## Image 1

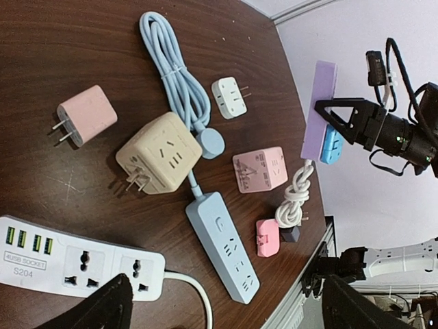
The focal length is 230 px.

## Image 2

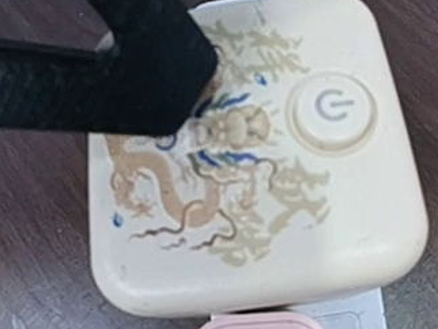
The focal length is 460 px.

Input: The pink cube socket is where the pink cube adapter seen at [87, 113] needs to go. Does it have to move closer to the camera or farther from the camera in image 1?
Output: farther
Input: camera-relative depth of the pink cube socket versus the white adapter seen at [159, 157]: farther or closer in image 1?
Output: farther
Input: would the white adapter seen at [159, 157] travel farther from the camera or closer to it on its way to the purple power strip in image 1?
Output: farther
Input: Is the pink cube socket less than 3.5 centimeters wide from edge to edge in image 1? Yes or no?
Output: no
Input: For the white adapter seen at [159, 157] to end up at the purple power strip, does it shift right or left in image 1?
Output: right
